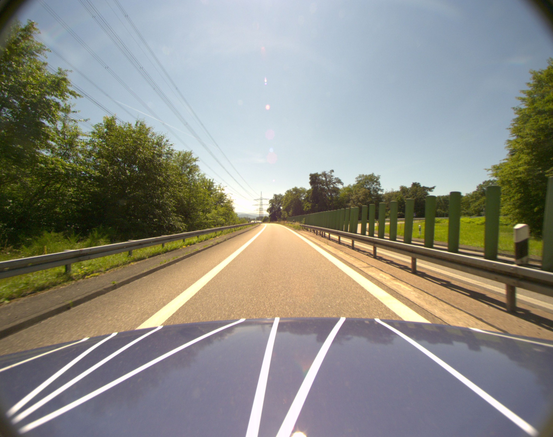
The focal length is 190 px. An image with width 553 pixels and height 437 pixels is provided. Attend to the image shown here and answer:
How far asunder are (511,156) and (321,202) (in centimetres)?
4096

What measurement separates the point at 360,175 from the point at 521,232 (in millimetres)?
52029

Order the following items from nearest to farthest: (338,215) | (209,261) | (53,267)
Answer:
(53,267)
(209,261)
(338,215)

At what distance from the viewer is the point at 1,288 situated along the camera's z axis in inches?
133

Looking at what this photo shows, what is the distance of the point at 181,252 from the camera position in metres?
9.11

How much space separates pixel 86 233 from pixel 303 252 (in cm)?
1432

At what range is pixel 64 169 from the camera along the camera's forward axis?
10730 millimetres

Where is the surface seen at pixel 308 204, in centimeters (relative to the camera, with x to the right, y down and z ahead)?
(998, -512, 6262)

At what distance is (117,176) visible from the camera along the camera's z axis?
12186 millimetres

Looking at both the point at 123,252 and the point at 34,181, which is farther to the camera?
the point at 34,181

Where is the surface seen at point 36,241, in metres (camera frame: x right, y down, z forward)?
(-11.00, 0.96, 8.86)

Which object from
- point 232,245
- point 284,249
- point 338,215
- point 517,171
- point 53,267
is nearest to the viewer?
point 53,267

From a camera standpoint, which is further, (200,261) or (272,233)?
(272,233)

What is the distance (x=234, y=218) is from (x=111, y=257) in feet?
117

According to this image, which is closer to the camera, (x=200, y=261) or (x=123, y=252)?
(x=123, y=252)

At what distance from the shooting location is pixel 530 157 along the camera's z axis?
49.1 ft

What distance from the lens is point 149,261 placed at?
7239mm

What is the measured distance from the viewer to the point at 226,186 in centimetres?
4211

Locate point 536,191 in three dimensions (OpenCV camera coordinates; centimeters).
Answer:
(1942, -220, 1454)

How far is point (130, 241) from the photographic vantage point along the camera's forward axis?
12.5 m

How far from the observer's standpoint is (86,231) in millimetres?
12874

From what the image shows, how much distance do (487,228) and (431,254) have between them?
7.73 meters

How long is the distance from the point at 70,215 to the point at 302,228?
2092cm
